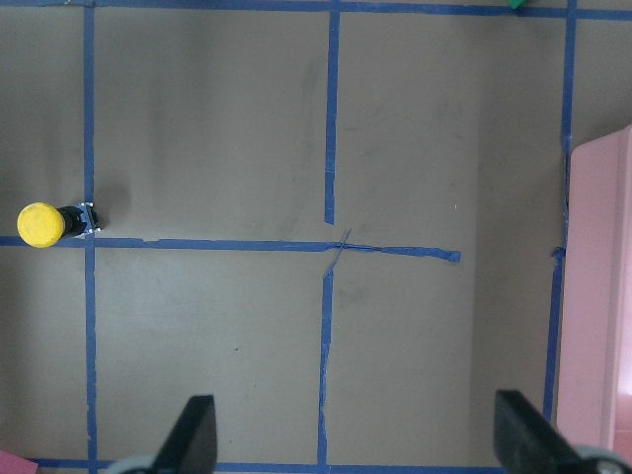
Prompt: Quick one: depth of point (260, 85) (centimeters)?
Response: 45.0 centimeters.

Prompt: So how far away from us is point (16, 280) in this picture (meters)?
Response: 0.464 meters.

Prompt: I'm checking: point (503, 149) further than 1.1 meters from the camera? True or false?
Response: False.

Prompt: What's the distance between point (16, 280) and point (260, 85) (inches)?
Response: 12.4 inches.

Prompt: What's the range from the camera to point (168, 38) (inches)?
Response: 17.5 inches.

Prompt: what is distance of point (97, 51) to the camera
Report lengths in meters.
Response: 0.446 meters.

